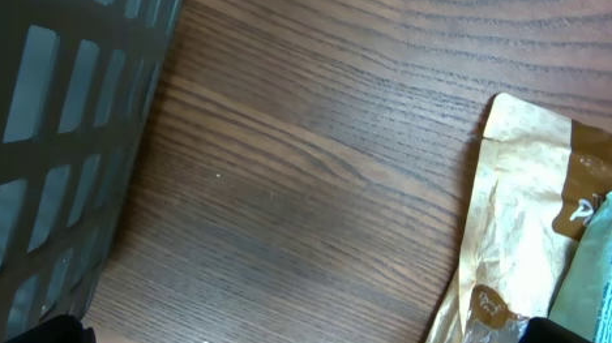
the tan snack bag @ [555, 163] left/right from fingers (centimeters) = right by 14
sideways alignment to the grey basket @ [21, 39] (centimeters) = left by 6
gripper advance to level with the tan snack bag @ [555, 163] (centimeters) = 13
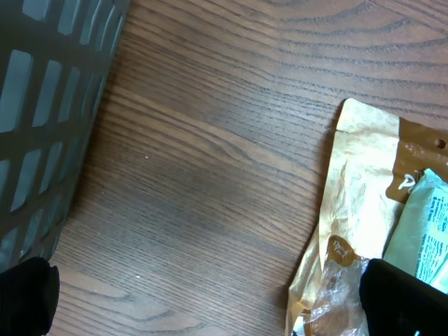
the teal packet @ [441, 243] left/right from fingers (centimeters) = right by 16
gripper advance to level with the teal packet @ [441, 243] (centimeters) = 8
